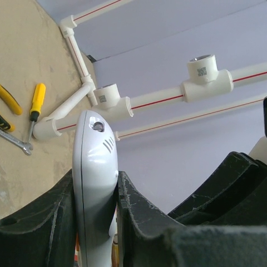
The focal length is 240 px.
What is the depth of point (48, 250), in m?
0.065
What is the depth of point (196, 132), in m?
0.819
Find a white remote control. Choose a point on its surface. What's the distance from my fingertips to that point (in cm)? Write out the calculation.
Where the fingertips would meet: pixel (98, 174), depth ≈ 14.8 cm
White remote control: pixel (94, 167), depth ≈ 9.8 cm
Ahead = object depth - fingertip depth = 9.8 - 14.8 = -5.0 cm
Right of the fingertips ≈ 0.1 cm
Down from the fingertips ≈ -1.1 cm
Straight-line distance = sqrt(ahead^2 + right^2 + down^2) = sqrt((-5.0)^2 + 0.1^2 + (-1.1)^2) = 5.1 cm
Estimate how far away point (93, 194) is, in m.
0.103
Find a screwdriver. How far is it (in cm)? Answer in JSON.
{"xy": [35, 103], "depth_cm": 44.8}
